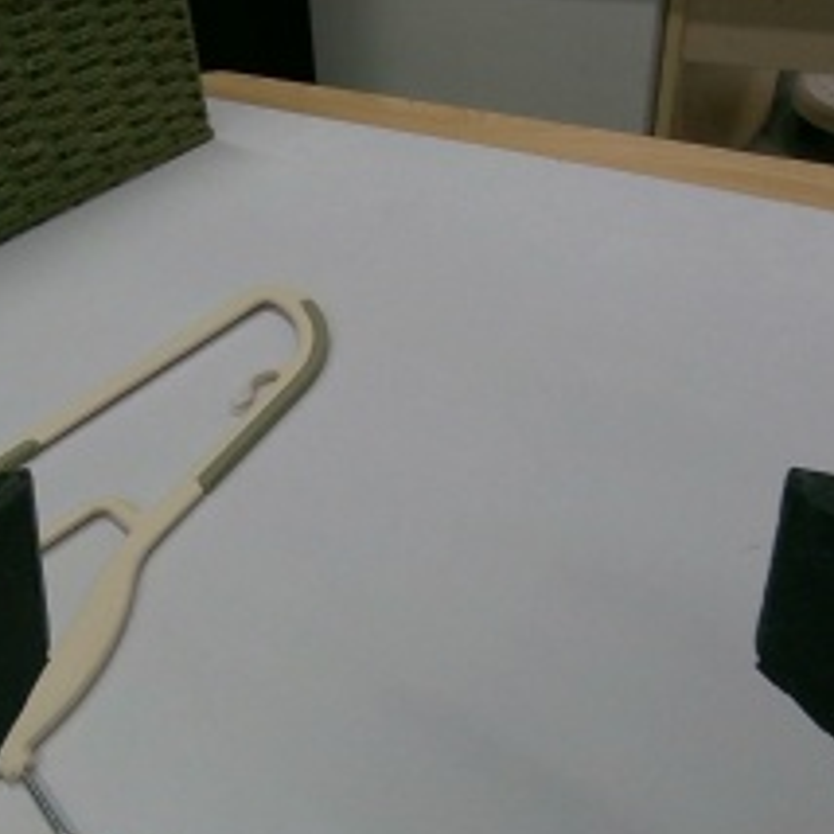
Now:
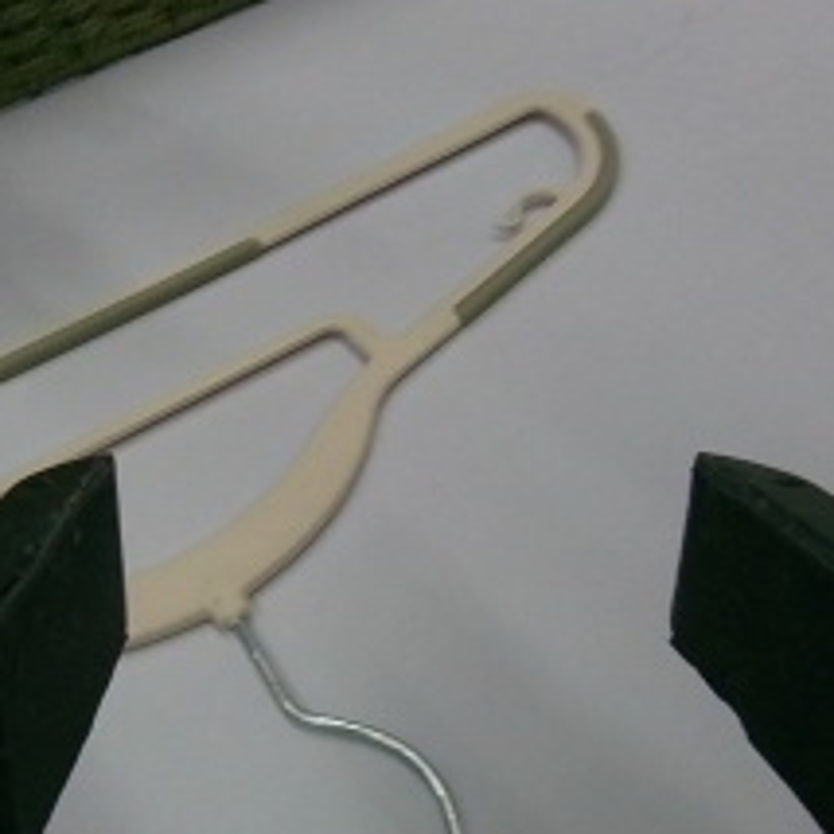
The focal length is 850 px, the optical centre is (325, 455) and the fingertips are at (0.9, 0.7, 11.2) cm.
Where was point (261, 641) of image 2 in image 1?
[44, 787]
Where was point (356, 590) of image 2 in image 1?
[124, 729]
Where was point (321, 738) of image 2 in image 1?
out of view
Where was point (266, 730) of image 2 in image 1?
out of view
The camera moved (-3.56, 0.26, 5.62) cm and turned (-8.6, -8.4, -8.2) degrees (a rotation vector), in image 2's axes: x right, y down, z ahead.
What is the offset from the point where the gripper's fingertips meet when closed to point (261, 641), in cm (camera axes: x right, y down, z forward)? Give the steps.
Match in image 1: (44, 787)
Lens distortion: small
Corrected for the turn = (44, 787) rotated by (8.6, 8.4, 8.2) degrees = (153, 607)
Disparity in x = 153 - 261 = -108 px
Pixels from centre = 153 - 325 = -172 px
Depth = (focal length × move right - pixels from centre × move ahead) / disparity = (850 × (-3.56) - (-172) × 5.62) / (-108) = (-3026 - (-966.64)) / (-108) = -2059.36 / (-108) = 19.1 cm
Right of the camera = (x - centre x) × depth / focal length = (261 - 325) × 19.1 / 850 = -1.4 cm
Down from the camera = (y - centre y) × depth / focal length = (641 - 455) × 19.1 / 850 = 4.2 cm
From the fingertips = (right, down, depth) - fingertips = (-1.4, 4.2, 19.1) - (0.9, 0.7, 11.2) = (-2.3, 3.5, 7.9) cm
Would the fingertips close on that exact spot? no
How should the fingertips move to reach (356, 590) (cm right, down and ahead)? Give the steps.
Match in image 1: (124, 729)
Lens distortion: small
Corrected for the turn = (124, 729) rotated by (8.6, 8.4, 8.2) degrees = (231, 568)
Disparity in x = 231 - 356 = -125 px
Pixels from centre = 231 - 325 = -94 px
Depth = (focal length × move right - pixels from centre × move ahead) / disparity = (850 × (-3.56) - (-94) × 5.62) / (-125) = (-3026 - (-528.28)) / (-125) = -2497.72 / (-125) = 20.0 cm
Right of the camera = (x - centre x) × depth / focal length = (356 - 325) × 20.0 / 850 = 0.7 cm
Down from the camera = (y - centre y) × depth / focal length = (590 - 455) × 20.0 / 850 = 3.2 cm
From the fingertips = (right, down, depth) - fingertips = (0.7, 3.2, 20.0) - (0.9, 0.7, 11.2) = (-0.2, 2.5, 8.8) cm
Would the fingertips close on that exact spot? no
